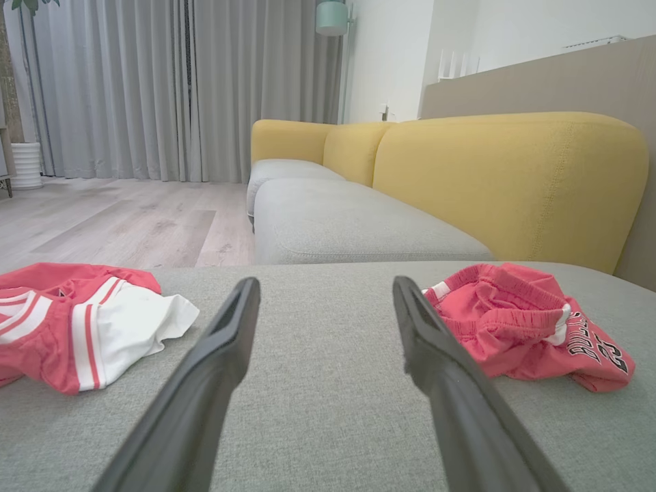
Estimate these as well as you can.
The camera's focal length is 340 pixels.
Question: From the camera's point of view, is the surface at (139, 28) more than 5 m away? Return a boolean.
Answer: False

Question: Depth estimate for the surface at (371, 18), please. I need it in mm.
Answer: 2778 mm.

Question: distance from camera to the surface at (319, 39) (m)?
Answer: 3.528 m.

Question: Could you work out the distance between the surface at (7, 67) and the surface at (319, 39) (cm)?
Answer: 270.6 cm.

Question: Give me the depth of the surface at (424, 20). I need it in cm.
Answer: 193.6 cm.

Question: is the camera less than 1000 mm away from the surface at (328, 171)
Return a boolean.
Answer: False

